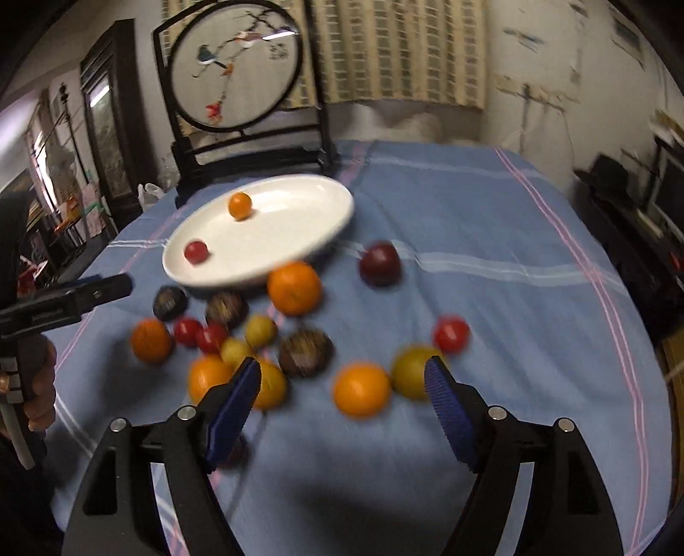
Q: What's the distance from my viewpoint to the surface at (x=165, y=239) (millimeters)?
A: 373mm.
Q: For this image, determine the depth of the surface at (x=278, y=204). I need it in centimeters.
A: 38.4cm.
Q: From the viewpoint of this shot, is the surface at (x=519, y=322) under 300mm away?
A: Yes.
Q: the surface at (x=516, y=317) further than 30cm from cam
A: No.
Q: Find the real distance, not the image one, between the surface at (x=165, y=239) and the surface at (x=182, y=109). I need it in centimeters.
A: 29.2cm.
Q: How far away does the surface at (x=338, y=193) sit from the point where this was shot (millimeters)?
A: 333mm.
